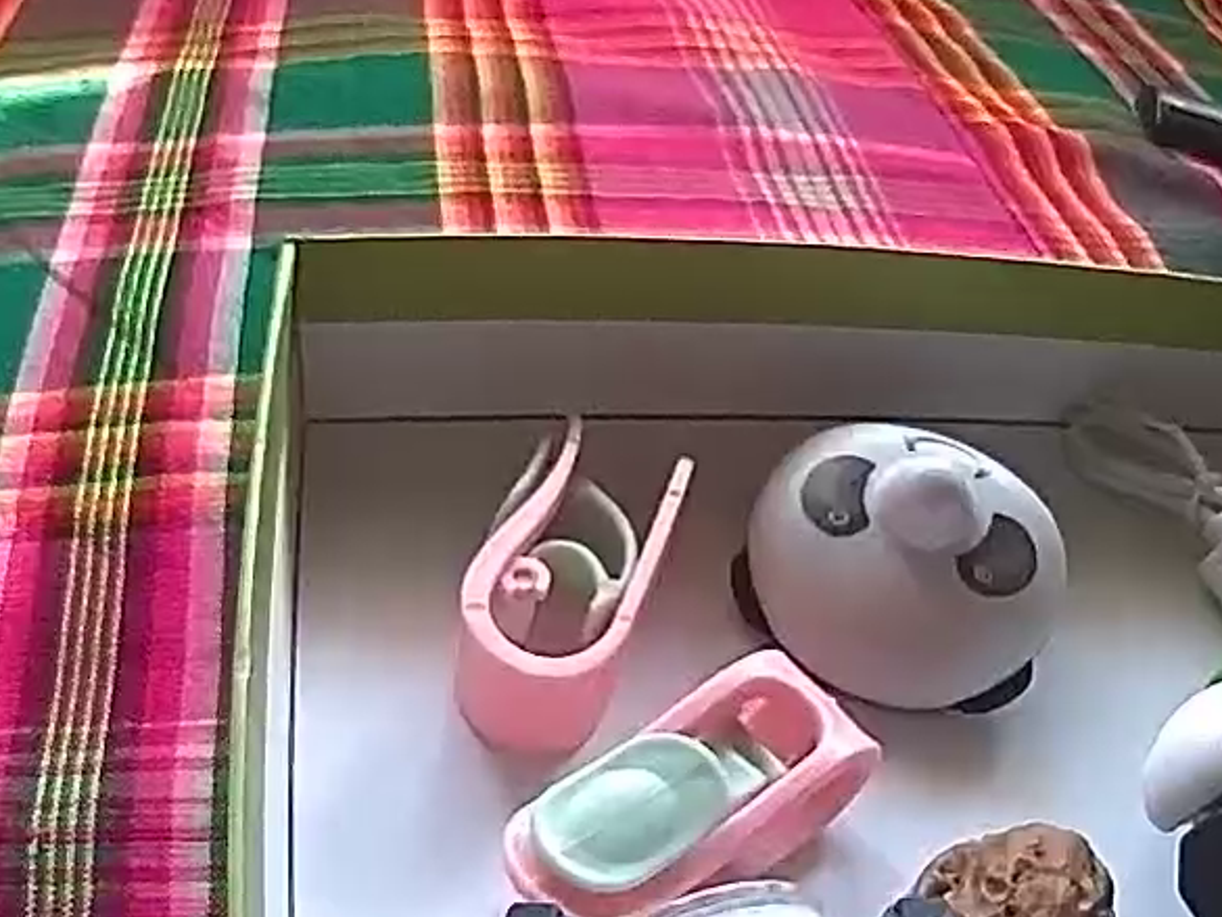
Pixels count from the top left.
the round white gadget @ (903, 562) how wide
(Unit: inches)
I'd put it at 1.7 in.

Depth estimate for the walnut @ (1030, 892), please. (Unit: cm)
About 12.8 cm.

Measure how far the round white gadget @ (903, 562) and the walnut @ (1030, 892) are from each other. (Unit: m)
~0.055 m

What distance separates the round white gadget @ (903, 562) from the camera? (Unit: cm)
Estimated at 17.0 cm.

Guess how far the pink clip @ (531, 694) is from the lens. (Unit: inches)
It's 5.9 in away.

